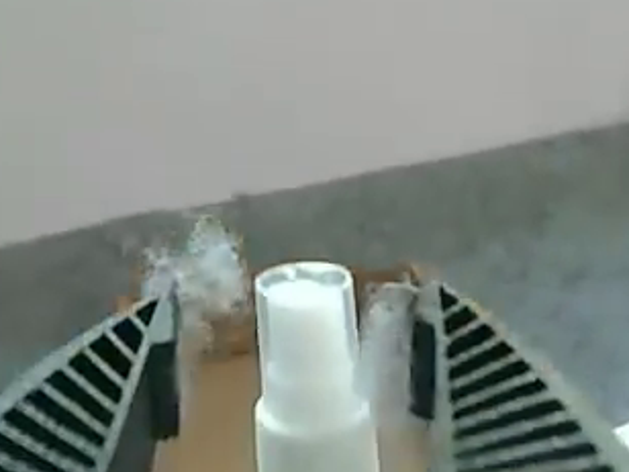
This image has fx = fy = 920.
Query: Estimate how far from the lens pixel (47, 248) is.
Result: About 21.2 in from the camera.
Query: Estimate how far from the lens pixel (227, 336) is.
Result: About 18.1 in from the camera.
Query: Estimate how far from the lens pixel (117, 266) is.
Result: About 20.6 in from the camera.
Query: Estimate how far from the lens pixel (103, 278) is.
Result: About 20.3 in from the camera.
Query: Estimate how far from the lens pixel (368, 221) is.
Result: About 22.5 in from the camera.
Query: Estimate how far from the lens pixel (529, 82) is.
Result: About 26.0 in from the camera.
